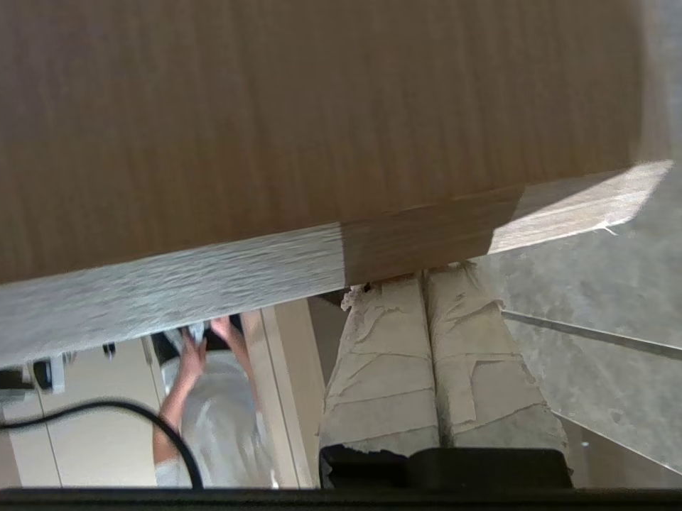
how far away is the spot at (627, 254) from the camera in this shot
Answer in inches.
The spot at (627, 254) sits about 9.1 in away.
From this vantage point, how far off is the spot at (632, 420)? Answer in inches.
Looks like 9.9 in.
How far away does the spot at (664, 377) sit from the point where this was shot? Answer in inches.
I'd estimate 8.8 in.
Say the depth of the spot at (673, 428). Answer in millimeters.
225 mm.
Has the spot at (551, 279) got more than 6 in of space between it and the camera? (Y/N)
Y
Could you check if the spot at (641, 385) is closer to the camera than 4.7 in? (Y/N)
N
